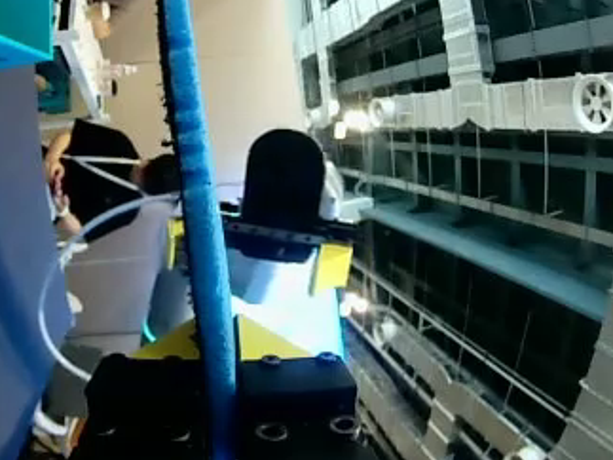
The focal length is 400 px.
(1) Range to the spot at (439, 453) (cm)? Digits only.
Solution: 548.4
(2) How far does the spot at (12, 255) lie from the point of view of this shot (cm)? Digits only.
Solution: 61.3
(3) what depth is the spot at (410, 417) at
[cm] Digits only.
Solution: 622.0
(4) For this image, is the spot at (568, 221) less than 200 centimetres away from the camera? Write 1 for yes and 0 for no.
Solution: 0
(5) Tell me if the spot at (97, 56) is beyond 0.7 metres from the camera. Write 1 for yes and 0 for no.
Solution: 1
